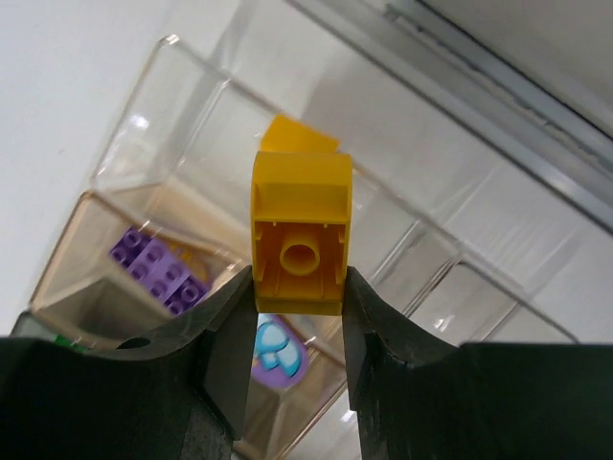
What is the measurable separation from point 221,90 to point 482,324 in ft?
0.707

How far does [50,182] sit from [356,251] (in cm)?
20.9

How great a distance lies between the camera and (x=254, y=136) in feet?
0.743

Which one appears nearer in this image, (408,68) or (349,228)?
(349,228)

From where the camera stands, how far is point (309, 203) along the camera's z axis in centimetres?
12.6

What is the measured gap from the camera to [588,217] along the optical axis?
21.8cm

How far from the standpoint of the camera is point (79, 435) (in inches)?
1.67

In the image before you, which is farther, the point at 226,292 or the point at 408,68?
the point at 408,68

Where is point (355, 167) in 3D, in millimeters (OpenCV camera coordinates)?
(24, -36, 223)

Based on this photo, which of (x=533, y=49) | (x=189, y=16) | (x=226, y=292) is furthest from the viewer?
(x=533, y=49)

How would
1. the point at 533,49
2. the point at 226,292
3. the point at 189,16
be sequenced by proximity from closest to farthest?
1. the point at 226,292
2. the point at 189,16
3. the point at 533,49

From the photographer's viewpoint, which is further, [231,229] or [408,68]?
[231,229]

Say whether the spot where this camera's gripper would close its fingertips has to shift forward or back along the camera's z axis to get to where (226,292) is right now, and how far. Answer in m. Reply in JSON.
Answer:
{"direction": "back", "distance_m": 0.037}

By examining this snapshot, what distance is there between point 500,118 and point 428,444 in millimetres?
250

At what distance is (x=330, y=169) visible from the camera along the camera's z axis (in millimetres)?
127

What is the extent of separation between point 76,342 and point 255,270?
137mm

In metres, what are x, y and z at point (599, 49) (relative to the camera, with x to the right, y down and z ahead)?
(0.177, -0.111, 0.232)

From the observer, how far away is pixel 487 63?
0.241 metres

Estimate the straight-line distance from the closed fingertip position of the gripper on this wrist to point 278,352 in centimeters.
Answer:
9.1

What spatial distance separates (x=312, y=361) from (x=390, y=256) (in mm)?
85

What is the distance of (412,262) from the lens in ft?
0.762

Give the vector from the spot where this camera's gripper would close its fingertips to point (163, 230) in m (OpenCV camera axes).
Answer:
(-0.069, -0.018, 0.035)

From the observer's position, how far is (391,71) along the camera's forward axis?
0.211m

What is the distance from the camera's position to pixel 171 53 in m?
0.221

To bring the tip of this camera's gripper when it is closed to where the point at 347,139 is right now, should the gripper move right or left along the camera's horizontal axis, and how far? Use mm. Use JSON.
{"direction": "right", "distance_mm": 25}

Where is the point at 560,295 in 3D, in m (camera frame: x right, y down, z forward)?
(0.150, 0.042, 0.227)

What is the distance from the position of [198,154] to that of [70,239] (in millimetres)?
85
